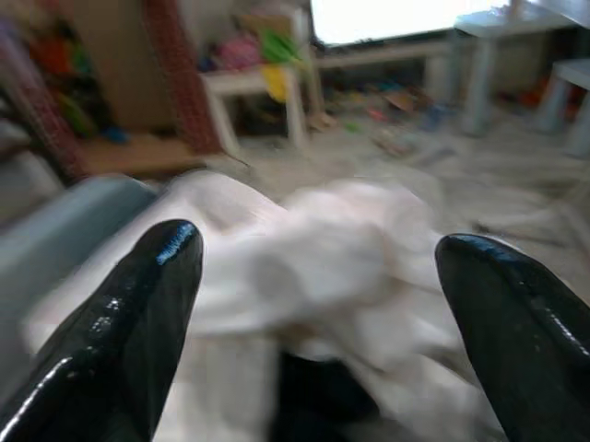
Relative to the camera, the surface at (475, 327) sits at a depth of 8.5 cm.
Measured point to point, the surface at (489, 309) and the surface at (165, 390) are 7.0 cm apart.
Weighing the surface at (61, 221) against the surface at (165, 390) for camera distance, the nearer is the surface at (165, 390).
